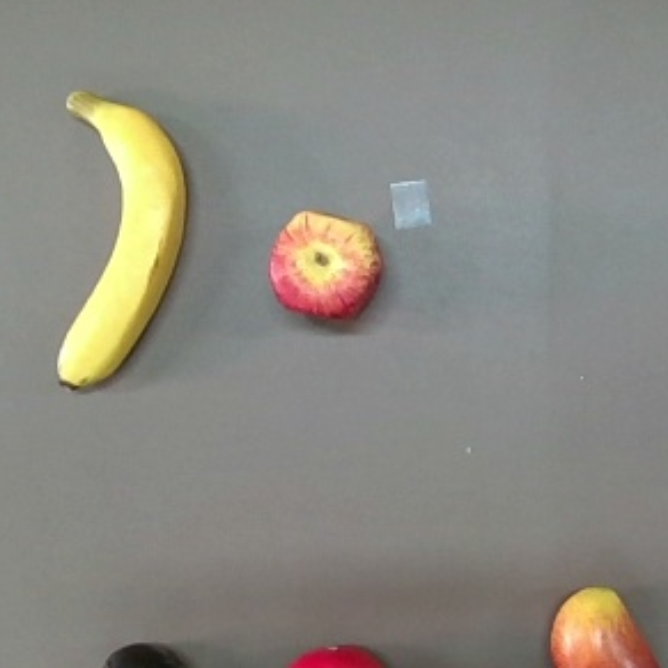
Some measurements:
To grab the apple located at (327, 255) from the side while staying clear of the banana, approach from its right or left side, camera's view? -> Right.
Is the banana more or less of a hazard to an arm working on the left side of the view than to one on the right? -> More.
